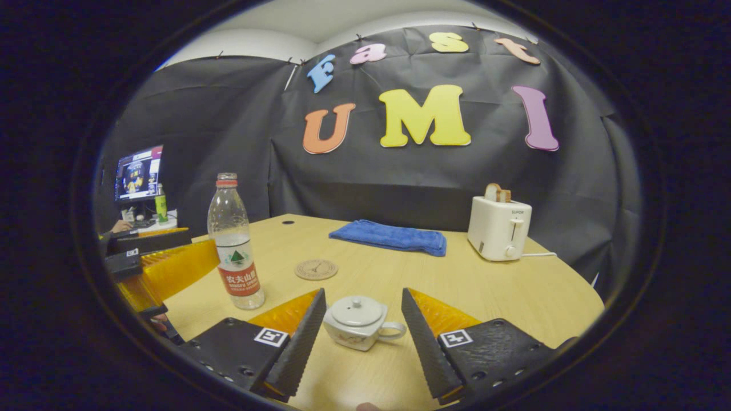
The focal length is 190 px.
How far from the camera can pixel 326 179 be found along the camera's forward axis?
846 millimetres

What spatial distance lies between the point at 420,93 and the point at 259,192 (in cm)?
107.4

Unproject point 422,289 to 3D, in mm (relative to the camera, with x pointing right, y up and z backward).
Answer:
(99, -164, -293)

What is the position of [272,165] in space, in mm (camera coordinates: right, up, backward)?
(-611, 323, -1021)

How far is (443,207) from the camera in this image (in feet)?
2.048

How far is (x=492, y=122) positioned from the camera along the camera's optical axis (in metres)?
0.455

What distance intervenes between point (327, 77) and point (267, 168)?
30.69 inches

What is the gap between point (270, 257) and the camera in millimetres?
409

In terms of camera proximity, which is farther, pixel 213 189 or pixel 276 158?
pixel 276 158

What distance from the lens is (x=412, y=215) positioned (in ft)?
2.259

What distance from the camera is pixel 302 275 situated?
0.328 metres

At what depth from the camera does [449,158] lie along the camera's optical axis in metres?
0.581

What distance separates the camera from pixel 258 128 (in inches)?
36.33

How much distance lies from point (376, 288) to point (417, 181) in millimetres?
479

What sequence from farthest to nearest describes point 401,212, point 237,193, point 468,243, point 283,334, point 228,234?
point 401,212 > point 468,243 > point 237,193 > point 228,234 > point 283,334

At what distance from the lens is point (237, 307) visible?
195mm

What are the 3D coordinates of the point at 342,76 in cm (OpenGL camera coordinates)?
(-14.6, 89.4, -78.5)

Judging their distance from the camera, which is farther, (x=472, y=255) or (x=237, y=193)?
(x=472, y=255)

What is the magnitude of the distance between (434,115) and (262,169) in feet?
3.357

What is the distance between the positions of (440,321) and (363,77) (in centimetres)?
108.1

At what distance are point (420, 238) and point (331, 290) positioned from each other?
0.331m

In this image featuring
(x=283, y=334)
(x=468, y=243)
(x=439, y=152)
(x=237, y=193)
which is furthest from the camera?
(x=439, y=152)

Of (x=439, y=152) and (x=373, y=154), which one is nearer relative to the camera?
(x=439, y=152)
